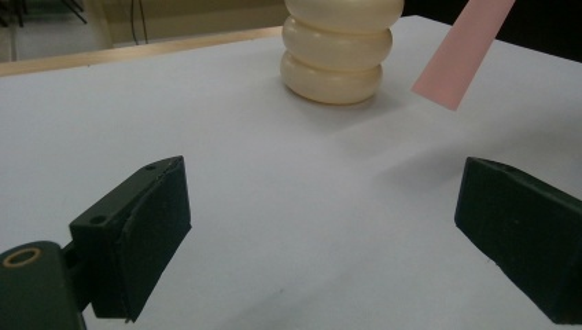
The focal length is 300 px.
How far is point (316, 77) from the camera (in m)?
0.268
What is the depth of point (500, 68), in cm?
40.6
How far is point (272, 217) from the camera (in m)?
0.176
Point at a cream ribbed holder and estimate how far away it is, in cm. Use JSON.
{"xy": [336, 30], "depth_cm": 24.3}
